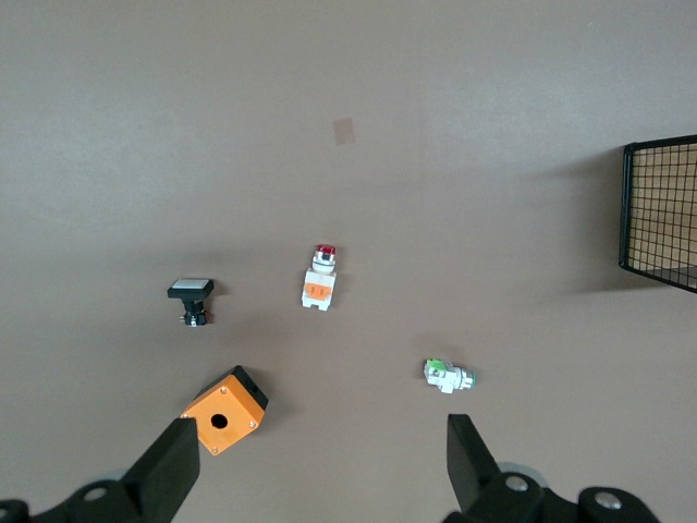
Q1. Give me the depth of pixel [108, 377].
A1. 0.597 m.

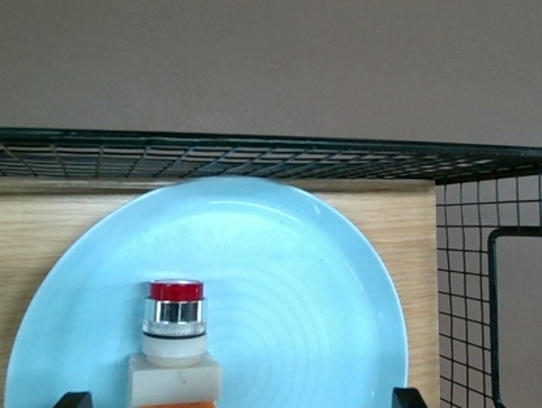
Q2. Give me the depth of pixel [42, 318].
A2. 0.204 m.

